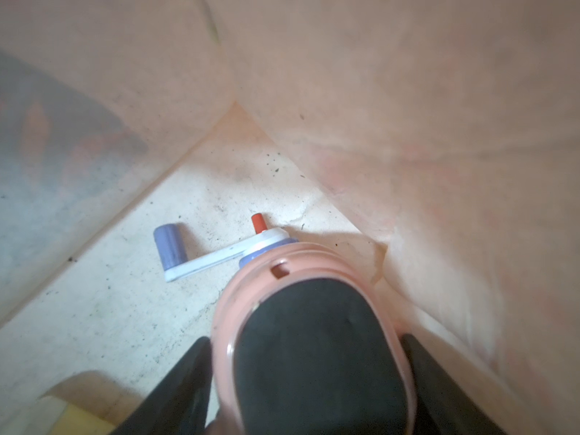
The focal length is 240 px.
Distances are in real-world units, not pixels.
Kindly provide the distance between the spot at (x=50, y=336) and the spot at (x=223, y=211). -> Roughly 11.6 cm
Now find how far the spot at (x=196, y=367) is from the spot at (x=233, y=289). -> Roughly 2.6 cm
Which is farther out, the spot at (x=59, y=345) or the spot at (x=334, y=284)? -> The spot at (x=59, y=345)
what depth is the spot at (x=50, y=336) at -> Roughly 14.8 cm
